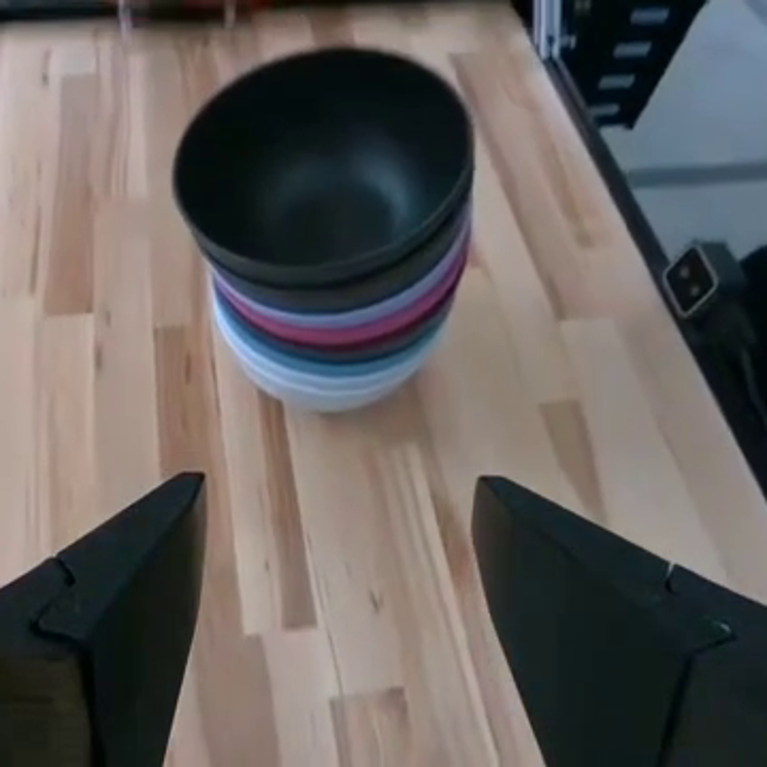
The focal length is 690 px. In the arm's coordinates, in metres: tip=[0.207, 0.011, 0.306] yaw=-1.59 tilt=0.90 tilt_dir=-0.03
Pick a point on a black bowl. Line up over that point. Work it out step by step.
Black bowl: at (324, 152)
Going straight down, the gripper lands at: (297, 727)
Error right in the picture ≈ 0.012 m
Error up in the picture ≈ 0.279 m
Picture right, in the arm's axes = (cos(yaw), sin(yaw)) = (cos(-1.59), sin(-1.59)) = (-0.019, -1.000)
Picture up, in the arm's axes = (-sin(yaw), cos(yaw)) = (1.000, -0.019)
Move = error right × picture right + error up × picture up = 0.012 × (-0.019, -1.000) + 0.279 × (1.000, -0.019) = (0.279, -0.017) m
New position = tip + move = (0.207, 0.011) + (0.279, -0.017) = (0.486, -0.006) m
Distance to move = √(0.279² + (-0.017)²) = 0.280 m
Lined up already (within 0.02 m)? 0.280 ≥ 0.02, so no
